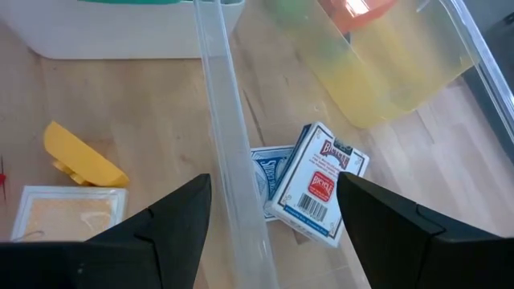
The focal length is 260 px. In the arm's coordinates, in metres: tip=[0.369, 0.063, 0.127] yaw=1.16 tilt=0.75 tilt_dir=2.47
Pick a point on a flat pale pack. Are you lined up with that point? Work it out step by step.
Flat pale pack: at (61, 210)
Spot straight below the gripper: (232, 217)
Offset right in the image ≈ -0.126 m
Offset up in the image ≈ 0.000 m
Image right, in the arm's axes = (cos(yaw), sin(yaw)) = (cos(1.16), sin(1.16)) = (0.399, 0.917)
Image up, in the arm's axes = (-sin(yaw), cos(yaw)) = (-0.917, 0.399)
Move = offset right × image right + offset up × image up = -0.126 × (0.399, 0.917) + 0.000 × (-0.917, 0.399) = (-0.050, -0.116) m
New position = tip + move = (0.369, 0.063) + (-0.050, -0.116) = (0.319, -0.053) m
Distance to move = √((-0.050)² + (-0.116)²) = 0.126 m
Lined up (within 0.02 m)? 0.126 ≥ 0.02, so no
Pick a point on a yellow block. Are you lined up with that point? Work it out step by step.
Yellow block: at (80, 164)
Spot straight below the gripper: (232, 217)
Offset right in the image ≈ -0.116 m
Offset up in the image ≈ 0.031 m
Image right, in the arm's axes = (cos(yaw), sin(yaw)) = (cos(1.16), sin(1.16)) = (0.399, 0.917)
Image up, in the arm's axes = (-sin(yaw), cos(yaw)) = (-0.917, 0.399)
Move = offset right × image right + offset up × image up = -0.116 × (0.399, 0.917) + 0.031 × (-0.917, 0.399) = (-0.075, -0.094) m
New position = tip + move = (0.369, 0.063) + (-0.075, -0.094) = (0.294, -0.031) m
Distance to move = √((-0.075)² + (-0.094)²) = 0.120 m
Lined up (within 0.02 m)? 0.120 ≥ 0.02, so no
